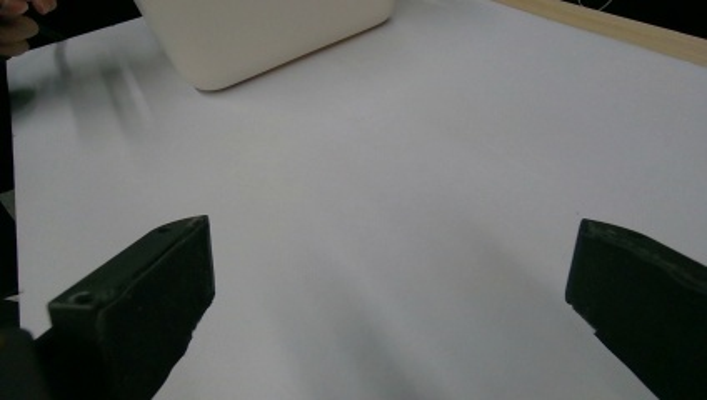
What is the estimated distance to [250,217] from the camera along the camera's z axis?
9.48 inches

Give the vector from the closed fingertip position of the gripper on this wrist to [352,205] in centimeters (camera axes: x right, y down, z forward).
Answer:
(-0.9, -0.3, 12.4)

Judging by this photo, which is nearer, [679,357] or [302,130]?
[679,357]

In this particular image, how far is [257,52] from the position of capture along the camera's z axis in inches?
13.30

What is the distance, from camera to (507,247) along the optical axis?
0.201 meters

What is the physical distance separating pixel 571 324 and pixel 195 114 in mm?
326

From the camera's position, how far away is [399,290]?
0.192 metres

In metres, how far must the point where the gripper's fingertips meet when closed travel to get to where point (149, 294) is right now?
0.067

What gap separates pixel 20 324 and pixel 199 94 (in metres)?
0.233

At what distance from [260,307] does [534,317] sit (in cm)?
13.9

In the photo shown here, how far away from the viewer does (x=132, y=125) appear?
1.089 ft

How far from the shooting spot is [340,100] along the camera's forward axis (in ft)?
1.048

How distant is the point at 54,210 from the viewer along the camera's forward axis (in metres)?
0.269

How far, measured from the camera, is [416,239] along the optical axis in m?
0.213

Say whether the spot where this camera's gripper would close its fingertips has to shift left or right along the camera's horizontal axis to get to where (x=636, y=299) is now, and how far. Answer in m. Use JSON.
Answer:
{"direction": "right", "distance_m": 0.046}

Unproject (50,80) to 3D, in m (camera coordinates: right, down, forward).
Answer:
(-0.343, -0.135, 0.409)

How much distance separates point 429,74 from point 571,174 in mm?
158

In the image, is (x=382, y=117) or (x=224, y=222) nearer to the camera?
(x=224, y=222)

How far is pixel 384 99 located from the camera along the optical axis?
313 mm

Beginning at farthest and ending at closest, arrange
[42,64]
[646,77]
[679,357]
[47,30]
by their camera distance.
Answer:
[47,30] > [42,64] > [646,77] > [679,357]

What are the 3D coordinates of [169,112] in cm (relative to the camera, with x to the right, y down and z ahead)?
(-17.3, -8.2, 34.0)

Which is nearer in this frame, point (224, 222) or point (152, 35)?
point (224, 222)

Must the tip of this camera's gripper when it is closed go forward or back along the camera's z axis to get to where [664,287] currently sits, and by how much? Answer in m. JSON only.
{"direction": "back", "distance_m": 0.048}

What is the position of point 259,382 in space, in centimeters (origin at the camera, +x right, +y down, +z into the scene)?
(-4.4, 8.6, 17.1)

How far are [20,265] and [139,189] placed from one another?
0.085 metres

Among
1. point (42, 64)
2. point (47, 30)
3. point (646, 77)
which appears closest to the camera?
point (646, 77)

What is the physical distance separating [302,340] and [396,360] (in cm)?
4.7
